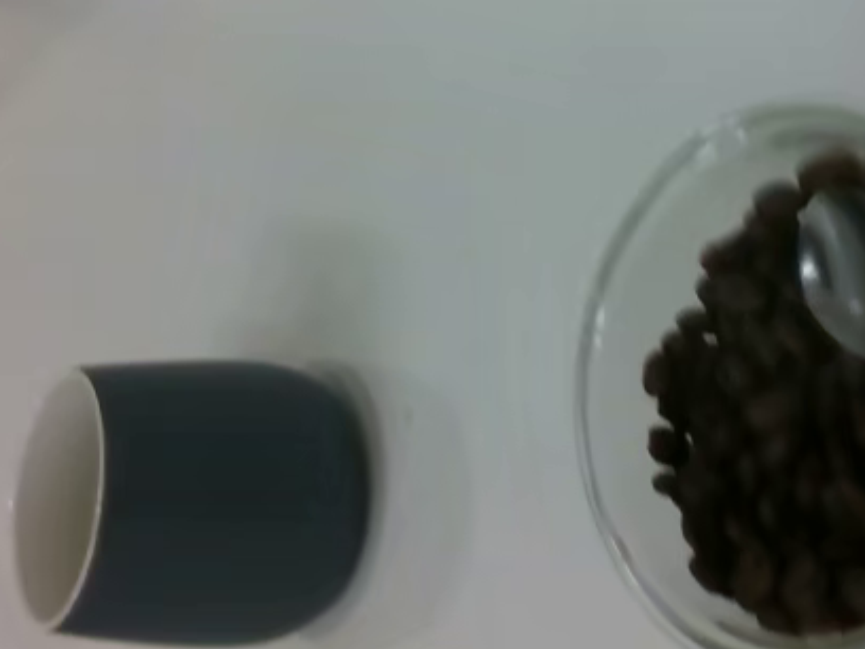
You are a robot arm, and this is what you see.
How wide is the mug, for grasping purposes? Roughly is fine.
approx. 0.11 metres

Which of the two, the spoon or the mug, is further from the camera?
the mug

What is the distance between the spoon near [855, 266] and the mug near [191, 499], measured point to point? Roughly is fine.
approx. 0.24 metres

